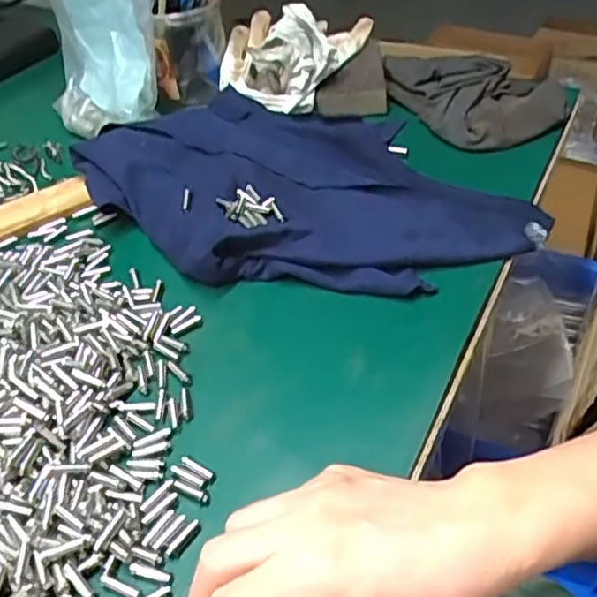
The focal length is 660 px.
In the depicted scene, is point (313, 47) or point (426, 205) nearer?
point (426, 205)

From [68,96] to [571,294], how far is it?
57.6 cm

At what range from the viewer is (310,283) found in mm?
454

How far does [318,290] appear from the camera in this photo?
1.482 ft

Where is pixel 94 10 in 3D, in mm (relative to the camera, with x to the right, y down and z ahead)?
(-188, -267, 617)

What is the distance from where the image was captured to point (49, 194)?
0.538 metres

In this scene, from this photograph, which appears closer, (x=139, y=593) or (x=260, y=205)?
(x=139, y=593)

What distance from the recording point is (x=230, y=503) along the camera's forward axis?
347mm

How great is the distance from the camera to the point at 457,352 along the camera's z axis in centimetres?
40.4

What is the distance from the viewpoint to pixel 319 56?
23.41 inches

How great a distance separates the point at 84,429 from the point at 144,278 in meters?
0.134

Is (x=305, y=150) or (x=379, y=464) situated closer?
(x=379, y=464)

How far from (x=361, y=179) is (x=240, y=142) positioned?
103 millimetres

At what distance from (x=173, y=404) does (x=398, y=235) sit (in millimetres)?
193

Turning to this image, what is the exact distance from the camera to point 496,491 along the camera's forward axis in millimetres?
283

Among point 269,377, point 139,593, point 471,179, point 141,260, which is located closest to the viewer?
point 139,593

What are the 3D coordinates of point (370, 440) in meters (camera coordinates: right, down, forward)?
(0.040, 0.078, 0.366)

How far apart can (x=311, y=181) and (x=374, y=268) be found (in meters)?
0.103

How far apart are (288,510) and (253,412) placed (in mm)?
107

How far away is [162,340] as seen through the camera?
16.85 inches

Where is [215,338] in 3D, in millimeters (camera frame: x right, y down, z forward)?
(-53, 26, 431)

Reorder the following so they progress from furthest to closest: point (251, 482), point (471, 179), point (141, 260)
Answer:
point (471, 179) > point (141, 260) > point (251, 482)

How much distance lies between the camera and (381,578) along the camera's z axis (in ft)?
0.842
